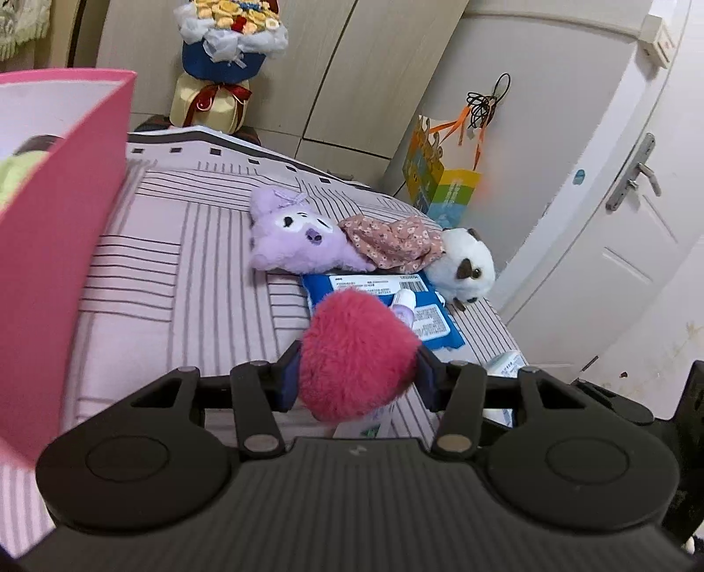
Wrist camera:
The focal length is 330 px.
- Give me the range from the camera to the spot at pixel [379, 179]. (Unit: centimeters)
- Estimated at 120.9 centimeters.
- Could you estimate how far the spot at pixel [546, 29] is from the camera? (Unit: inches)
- About 21.8 inches from the camera.
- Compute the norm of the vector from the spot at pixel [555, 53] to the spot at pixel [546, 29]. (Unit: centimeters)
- approx 10.3 centimeters
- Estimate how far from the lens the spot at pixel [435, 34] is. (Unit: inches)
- I'd say 33.4 inches.
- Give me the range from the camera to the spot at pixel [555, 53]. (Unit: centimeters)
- Its depth is about 53.8 centimeters.
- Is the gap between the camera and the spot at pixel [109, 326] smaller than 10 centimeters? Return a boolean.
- false
